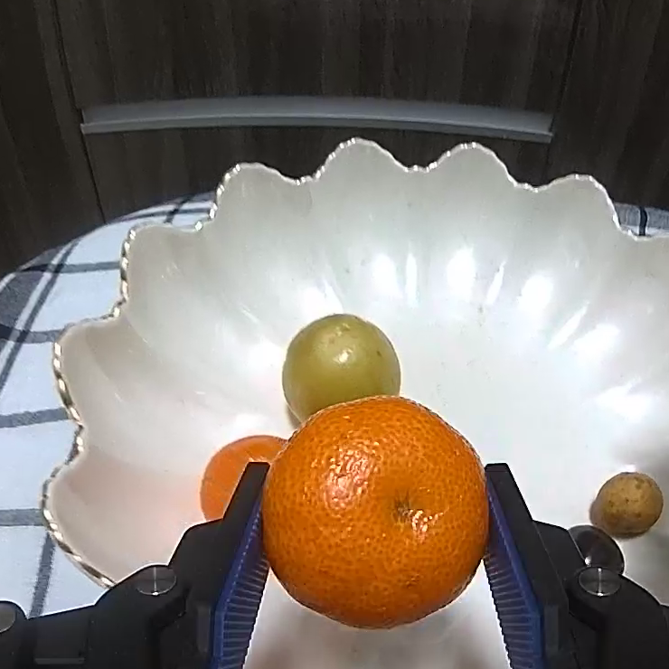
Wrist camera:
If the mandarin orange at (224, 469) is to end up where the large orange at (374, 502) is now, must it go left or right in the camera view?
Right.
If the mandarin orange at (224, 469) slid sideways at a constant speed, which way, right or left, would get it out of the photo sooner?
Left.
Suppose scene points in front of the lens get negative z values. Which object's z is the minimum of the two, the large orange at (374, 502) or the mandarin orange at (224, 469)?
The mandarin orange.
